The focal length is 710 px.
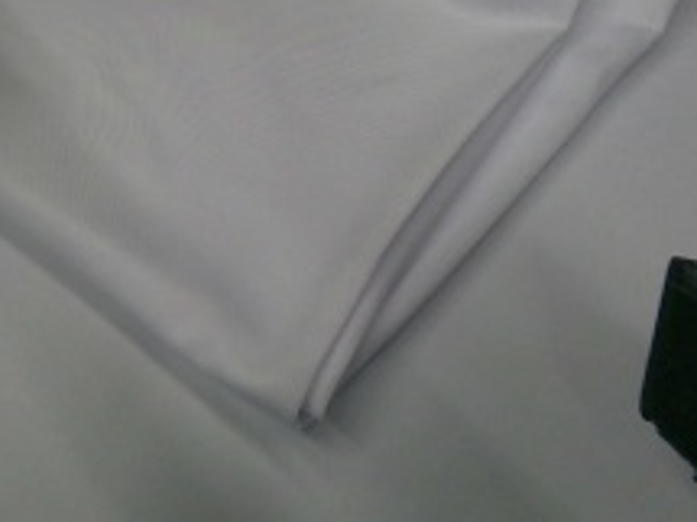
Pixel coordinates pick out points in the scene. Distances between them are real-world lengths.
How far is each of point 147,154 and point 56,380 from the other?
0.052 meters

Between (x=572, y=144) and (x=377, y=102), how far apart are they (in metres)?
0.044

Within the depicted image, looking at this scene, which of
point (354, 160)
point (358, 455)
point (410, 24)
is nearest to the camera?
point (358, 455)

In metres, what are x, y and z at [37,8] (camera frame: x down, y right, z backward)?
(-0.065, -0.079, -0.167)

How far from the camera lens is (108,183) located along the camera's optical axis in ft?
0.470

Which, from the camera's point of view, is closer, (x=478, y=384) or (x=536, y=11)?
(x=478, y=384)

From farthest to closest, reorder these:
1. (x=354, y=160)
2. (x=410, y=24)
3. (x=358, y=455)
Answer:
(x=410, y=24) → (x=354, y=160) → (x=358, y=455)

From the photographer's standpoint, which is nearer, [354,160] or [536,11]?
[354,160]

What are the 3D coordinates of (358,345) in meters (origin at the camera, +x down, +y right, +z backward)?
(0.015, 0.001, -0.127)

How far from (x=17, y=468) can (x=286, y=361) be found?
0.051 metres

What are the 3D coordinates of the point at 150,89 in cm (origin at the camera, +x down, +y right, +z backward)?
(-4.0, -4.6, -15.7)

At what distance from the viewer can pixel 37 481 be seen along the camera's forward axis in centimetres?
11.8

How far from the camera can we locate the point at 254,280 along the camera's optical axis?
13.3 centimetres

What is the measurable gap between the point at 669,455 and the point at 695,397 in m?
0.051

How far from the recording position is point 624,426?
0.131 m

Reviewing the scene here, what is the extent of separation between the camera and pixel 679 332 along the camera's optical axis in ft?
0.274

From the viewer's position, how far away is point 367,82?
162mm

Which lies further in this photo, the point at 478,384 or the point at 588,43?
the point at 588,43

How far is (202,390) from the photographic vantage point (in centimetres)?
12.8

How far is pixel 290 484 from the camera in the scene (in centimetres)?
12.1

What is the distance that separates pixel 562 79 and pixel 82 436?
0.414 feet

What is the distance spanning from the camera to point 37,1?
16.8 centimetres
